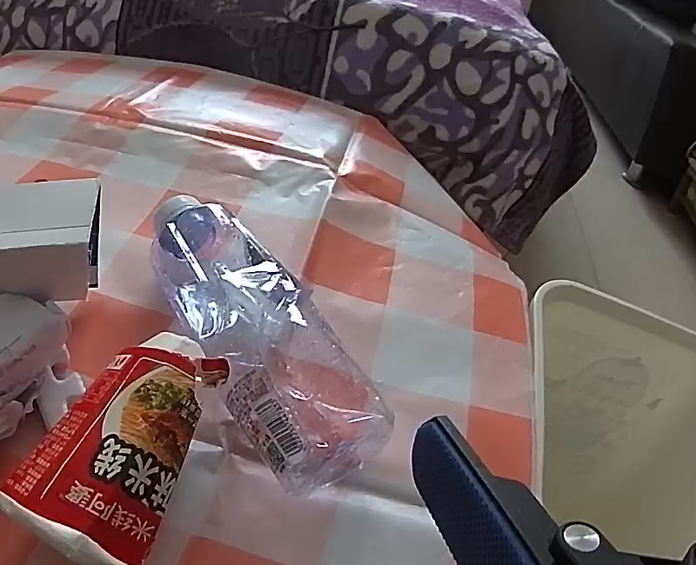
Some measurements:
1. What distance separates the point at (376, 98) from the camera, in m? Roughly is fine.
0.56 metres.
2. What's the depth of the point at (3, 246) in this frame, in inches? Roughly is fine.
8 inches.
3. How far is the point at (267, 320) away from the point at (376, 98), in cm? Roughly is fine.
40 centimetres.
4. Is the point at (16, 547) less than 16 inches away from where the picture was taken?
Yes.
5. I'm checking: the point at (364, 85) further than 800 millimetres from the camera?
No.
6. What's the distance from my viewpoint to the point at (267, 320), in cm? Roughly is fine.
23 centimetres.
